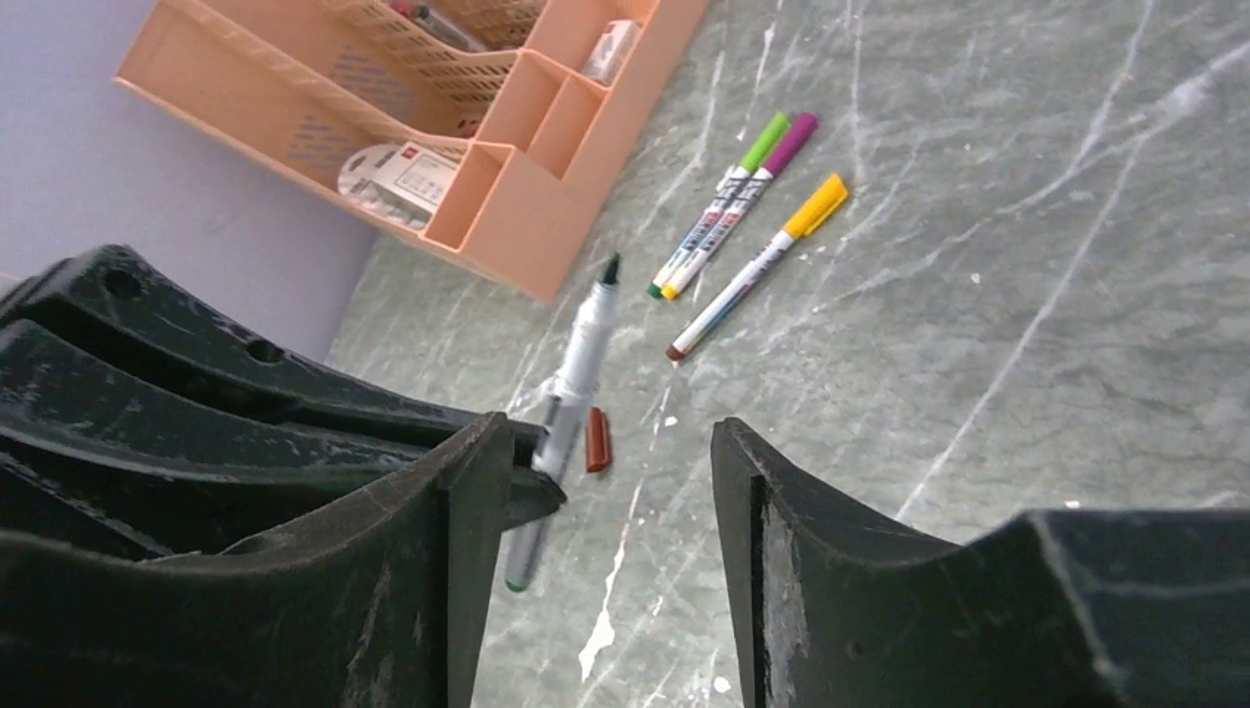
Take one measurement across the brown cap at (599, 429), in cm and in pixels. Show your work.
True span ≈ 4.1 cm
Opposite edges: (599, 407), (599, 471)
Apparent span = 471 − 407 = 64 px
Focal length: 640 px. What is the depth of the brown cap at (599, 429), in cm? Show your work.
Depth = focal length × true span ÷ apparent span = 640 × 4.1 ÷ 64 = 41.0 cm
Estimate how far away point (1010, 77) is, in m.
0.323
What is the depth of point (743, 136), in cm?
43.0
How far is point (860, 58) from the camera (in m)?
0.390
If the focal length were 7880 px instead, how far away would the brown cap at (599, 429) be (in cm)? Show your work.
Depth = focal length × true span ÷ apparent span = 7880 × 4.1 ÷ 64 = 504.8 cm
